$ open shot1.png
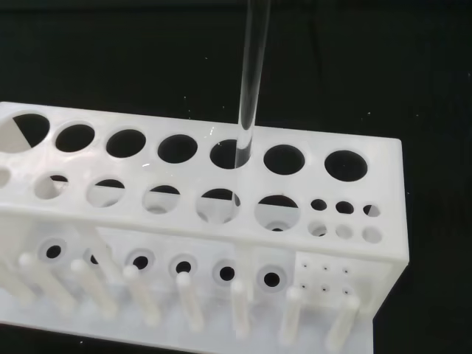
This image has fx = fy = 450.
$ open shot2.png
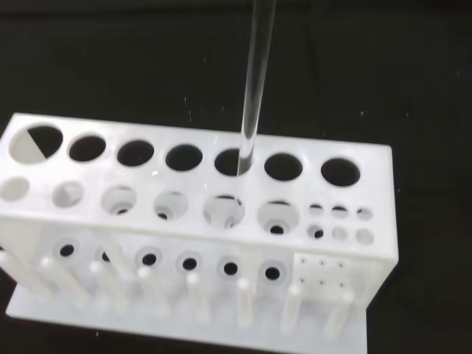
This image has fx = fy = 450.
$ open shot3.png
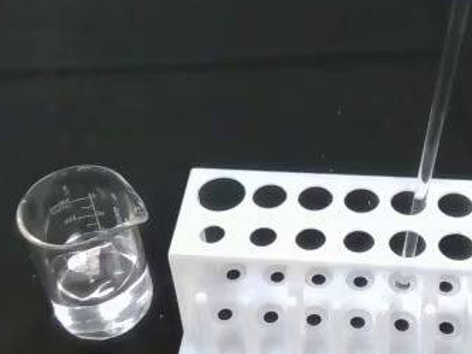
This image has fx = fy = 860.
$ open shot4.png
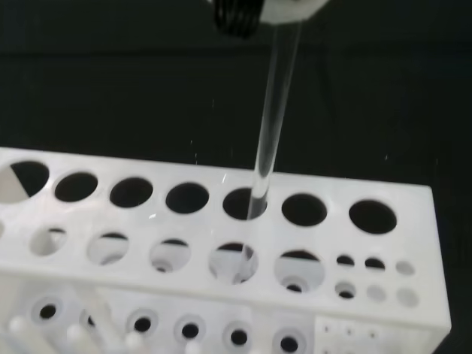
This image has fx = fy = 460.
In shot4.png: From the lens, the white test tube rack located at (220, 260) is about 30 centimeters away.
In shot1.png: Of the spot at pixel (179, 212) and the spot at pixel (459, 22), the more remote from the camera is the spot at pixel (459, 22).
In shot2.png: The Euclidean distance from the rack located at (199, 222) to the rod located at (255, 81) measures 8 centimeters.
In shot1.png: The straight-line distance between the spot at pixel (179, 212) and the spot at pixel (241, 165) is 4 centimeters.
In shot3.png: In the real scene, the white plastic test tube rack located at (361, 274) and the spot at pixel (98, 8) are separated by 45 centimeters, point to point.
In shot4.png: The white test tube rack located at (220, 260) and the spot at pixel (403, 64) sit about 26 centimeters from each other.
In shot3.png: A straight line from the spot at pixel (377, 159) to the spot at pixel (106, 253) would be 24 centimeters long.
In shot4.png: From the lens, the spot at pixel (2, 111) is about 40 centimeters away.
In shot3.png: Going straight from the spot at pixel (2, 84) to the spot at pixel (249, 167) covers 25 centimeters.
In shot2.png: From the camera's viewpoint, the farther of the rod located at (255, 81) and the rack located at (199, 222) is the rack.
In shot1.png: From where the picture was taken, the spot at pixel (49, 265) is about 29 centimeters away.
